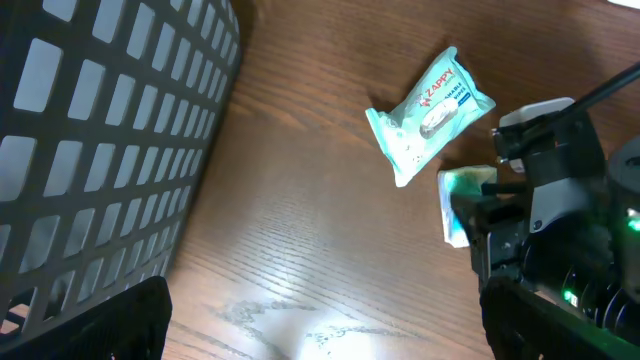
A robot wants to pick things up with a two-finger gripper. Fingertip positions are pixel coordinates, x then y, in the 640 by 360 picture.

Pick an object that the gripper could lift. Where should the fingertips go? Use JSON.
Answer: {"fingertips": [[396, 89], [452, 151]]}

